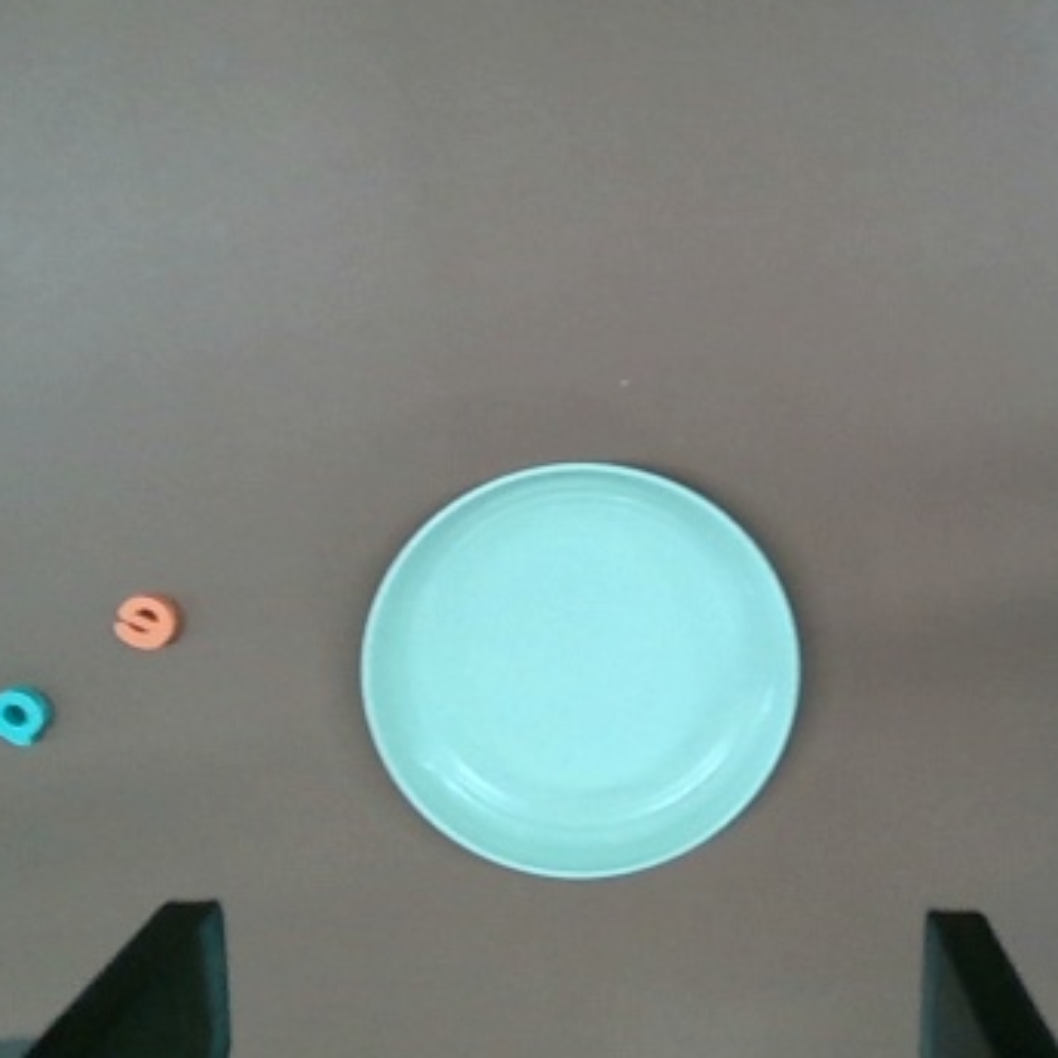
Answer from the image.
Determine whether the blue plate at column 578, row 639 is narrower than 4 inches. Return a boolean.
false
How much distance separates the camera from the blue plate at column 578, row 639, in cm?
The depth is 55.8 centimetres.
